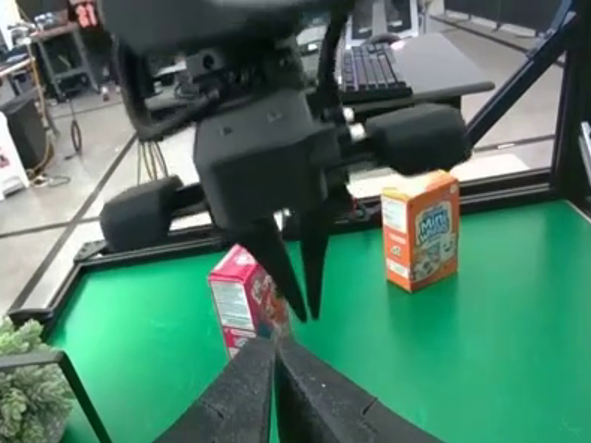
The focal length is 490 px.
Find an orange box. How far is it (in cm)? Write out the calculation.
Position in the image: (421, 199)
Edge pixels: (383, 231), (457, 231)
Apparent size = 457 - 383 = 74 px
Physical size ~ 8.3 cm
Distance = focal length * physical size / apparent size = 490 * 8.3 / 74 = 55.0 cm
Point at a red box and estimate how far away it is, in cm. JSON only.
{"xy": [247, 301], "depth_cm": 46.2}
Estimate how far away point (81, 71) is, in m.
5.464
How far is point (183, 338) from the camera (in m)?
0.592
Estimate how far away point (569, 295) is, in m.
0.508
